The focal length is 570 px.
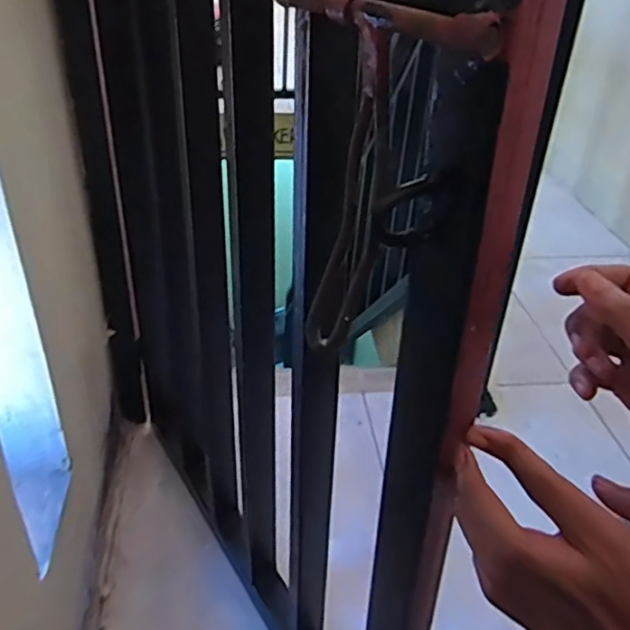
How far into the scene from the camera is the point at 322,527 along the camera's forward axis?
62.8 cm

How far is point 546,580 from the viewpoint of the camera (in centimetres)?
34.6

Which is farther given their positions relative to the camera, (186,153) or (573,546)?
(186,153)

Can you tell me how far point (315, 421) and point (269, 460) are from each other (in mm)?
183

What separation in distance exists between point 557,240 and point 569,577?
1.491 m

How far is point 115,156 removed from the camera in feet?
2.347

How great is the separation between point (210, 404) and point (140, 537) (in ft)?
0.909

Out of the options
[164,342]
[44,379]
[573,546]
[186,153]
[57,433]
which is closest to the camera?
[573,546]

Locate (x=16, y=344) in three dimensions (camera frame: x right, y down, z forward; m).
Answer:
(-0.306, 0.026, 0.595)

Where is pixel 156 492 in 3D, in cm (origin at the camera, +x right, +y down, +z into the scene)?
(-24.3, 25.3, 94.8)

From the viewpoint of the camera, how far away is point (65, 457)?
0.714m

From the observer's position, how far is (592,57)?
5.066ft

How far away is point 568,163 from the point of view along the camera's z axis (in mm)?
1719

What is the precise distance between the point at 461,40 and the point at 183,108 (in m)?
0.334

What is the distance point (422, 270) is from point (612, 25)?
155.9 centimetres

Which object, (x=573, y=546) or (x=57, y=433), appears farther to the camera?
(x=57, y=433)

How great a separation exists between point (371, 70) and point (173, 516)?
0.813 m

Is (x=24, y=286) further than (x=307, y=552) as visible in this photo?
No

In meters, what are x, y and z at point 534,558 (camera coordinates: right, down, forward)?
(0.111, 0.118, 0.343)

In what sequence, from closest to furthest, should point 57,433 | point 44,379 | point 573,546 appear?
1. point 573,546
2. point 44,379
3. point 57,433

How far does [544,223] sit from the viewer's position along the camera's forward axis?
170.5 cm

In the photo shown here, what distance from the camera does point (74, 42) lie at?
625 millimetres

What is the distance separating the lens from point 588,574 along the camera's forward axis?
341 mm
